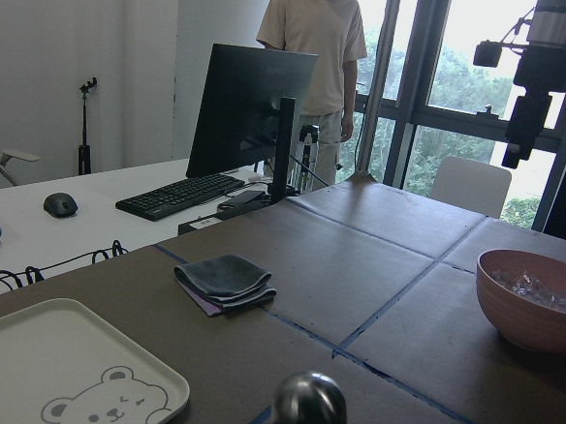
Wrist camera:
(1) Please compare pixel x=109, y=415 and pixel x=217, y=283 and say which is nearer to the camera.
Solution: pixel x=109, y=415
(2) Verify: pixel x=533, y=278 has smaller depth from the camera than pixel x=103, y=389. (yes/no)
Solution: no
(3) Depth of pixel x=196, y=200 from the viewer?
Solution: 134.4 cm
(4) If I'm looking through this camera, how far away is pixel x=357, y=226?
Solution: 104.8 cm
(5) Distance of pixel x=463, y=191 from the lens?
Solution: 231.6 cm
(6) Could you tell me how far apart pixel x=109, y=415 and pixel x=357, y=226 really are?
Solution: 71.0 cm
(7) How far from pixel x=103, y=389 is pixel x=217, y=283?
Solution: 24.5 cm
